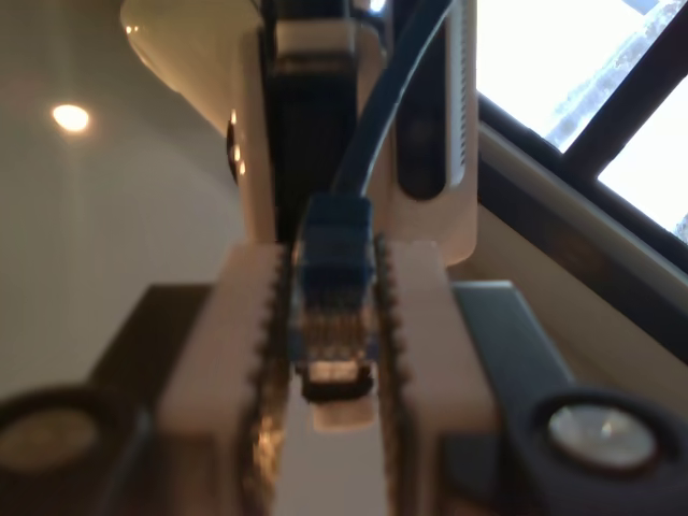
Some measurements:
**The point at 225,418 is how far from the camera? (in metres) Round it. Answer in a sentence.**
The camera is separated from the point at 225,418 by 0.08 metres.

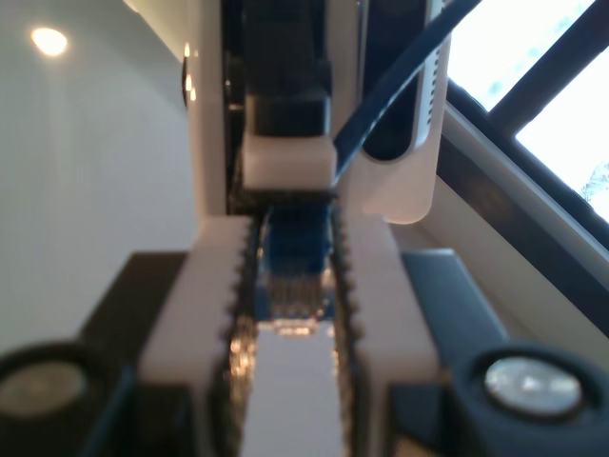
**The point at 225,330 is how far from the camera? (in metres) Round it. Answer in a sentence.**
The camera is separated from the point at 225,330 by 0.08 metres.

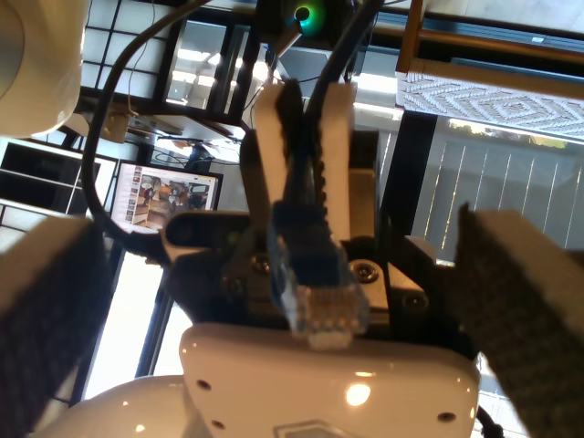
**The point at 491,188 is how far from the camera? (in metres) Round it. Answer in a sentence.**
The camera is separated from the point at 491,188 by 2.94 metres.

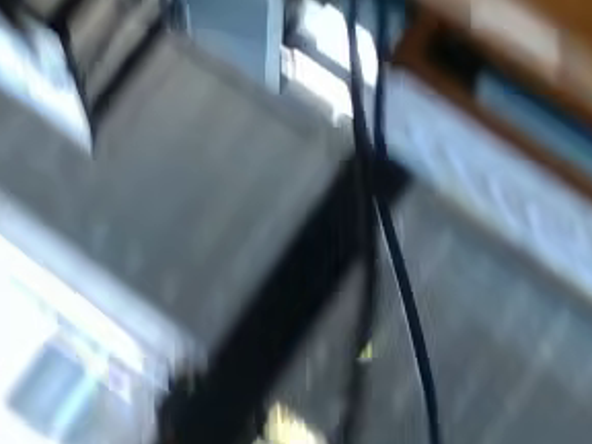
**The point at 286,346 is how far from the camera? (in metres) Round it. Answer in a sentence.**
The camera is separated from the point at 286,346 by 2.43 metres.

